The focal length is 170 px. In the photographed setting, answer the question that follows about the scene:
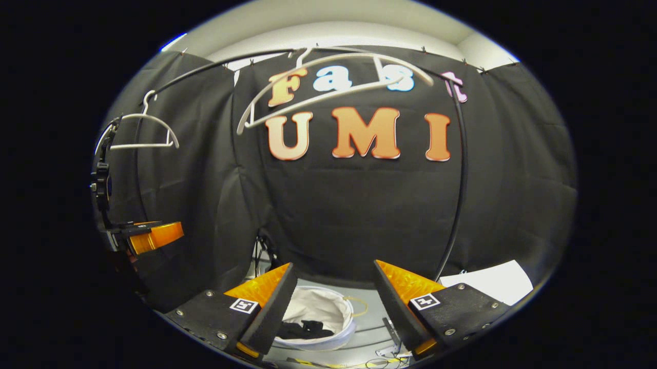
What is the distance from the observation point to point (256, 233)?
1.15 m

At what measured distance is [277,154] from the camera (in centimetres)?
101.0

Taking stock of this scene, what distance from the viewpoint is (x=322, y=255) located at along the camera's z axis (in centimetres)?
107.9

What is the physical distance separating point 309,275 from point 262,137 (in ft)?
4.13

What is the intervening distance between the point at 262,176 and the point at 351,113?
0.76m

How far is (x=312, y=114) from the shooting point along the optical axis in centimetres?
90.2

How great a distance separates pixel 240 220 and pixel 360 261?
36.03 inches

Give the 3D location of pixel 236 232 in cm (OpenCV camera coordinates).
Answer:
(-71.1, 38.4, 105.8)

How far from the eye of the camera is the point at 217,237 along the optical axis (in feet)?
3.28

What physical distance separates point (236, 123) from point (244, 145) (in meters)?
0.18

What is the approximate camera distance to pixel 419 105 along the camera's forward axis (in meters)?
0.71

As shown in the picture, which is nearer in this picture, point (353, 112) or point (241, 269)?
point (353, 112)

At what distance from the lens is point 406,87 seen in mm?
690

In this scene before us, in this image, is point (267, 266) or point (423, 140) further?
point (267, 266)

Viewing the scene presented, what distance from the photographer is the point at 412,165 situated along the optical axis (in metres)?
0.80

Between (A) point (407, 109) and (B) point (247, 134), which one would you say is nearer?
(A) point (407, 109)

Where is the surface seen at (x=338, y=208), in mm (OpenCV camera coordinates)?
(50, 136, 971)
